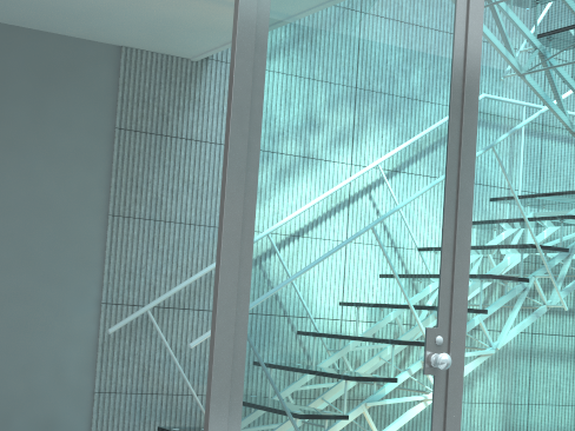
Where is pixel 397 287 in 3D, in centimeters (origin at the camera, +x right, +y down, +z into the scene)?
(33, 22, 312)

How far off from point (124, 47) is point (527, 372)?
2467mm

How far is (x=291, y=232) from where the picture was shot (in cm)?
294

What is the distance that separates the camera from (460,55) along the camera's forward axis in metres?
3.29

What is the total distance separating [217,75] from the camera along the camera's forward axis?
5.07 metres

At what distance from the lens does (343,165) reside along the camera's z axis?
3045mm

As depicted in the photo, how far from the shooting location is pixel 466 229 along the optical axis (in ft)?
10.7

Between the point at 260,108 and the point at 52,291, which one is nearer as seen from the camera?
the point at 260,108

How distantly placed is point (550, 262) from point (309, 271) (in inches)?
36.4

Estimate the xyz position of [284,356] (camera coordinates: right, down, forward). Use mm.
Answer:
(-9, 394, 2913)

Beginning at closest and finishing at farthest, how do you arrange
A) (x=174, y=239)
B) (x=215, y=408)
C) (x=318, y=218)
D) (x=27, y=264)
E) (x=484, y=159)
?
(x=215, y=408), (x=318, y=218), (x=484, y=159), (x=27, y=264), (x=174, y=239)

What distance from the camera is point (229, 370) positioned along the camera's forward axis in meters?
2.81

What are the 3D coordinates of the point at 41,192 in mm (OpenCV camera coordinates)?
(-1092, -102, 4601)

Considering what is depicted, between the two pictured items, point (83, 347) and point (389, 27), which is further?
point (83, 347)

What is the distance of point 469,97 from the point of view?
3286mm

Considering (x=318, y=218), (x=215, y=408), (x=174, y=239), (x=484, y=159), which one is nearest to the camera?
(x=215, y=408)

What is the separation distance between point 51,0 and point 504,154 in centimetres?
194

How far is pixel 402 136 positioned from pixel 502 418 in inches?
37.4

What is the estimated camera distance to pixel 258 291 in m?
2.88

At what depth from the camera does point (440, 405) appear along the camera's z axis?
125 inches

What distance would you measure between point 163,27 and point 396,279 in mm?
1882

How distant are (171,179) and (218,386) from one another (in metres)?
2.25
